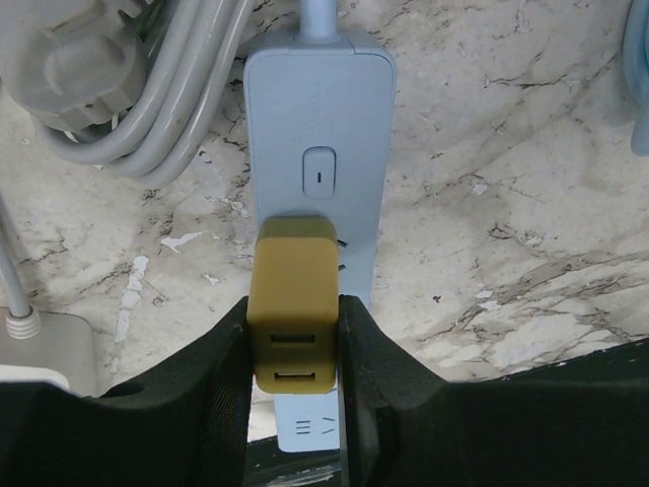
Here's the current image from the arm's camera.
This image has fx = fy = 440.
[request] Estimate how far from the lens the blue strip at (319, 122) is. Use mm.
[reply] Roughly 130 mm
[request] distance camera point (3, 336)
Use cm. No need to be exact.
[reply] Roughly 19 cm
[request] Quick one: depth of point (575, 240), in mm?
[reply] Roughly 211 mm
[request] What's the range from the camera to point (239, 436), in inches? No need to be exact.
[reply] Roughly 4 in
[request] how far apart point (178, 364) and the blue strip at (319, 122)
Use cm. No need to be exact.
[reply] Roughly 8 cm
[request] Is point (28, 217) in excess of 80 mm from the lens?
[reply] Yes
